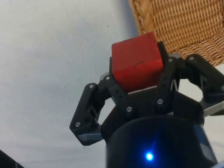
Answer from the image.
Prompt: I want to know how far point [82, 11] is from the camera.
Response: about 39.1 cm

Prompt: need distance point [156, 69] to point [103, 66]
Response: about 31.0 cm

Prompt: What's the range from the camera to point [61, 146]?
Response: about 65.5 cm

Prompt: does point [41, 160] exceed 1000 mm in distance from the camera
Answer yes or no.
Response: no

